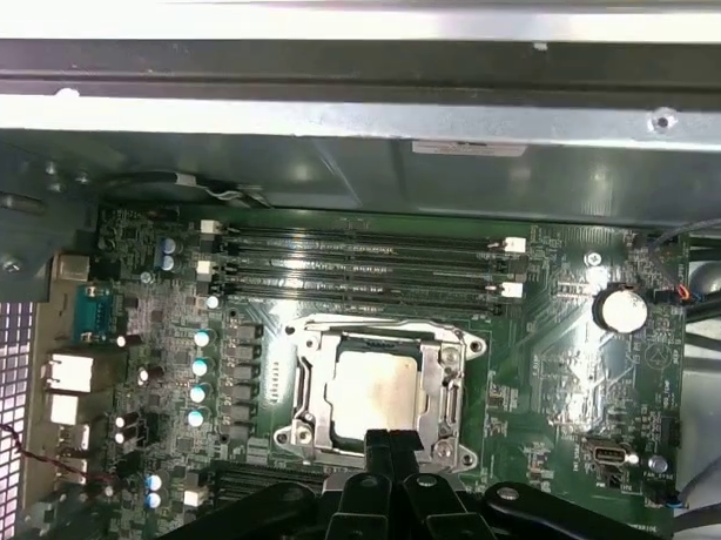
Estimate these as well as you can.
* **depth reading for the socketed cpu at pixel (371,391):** 22.9 cm
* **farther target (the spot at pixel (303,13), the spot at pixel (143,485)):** the spot at pixel (143,485)
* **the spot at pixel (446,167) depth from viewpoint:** 15.1 cm
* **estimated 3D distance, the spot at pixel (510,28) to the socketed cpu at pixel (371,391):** 18.0 cm
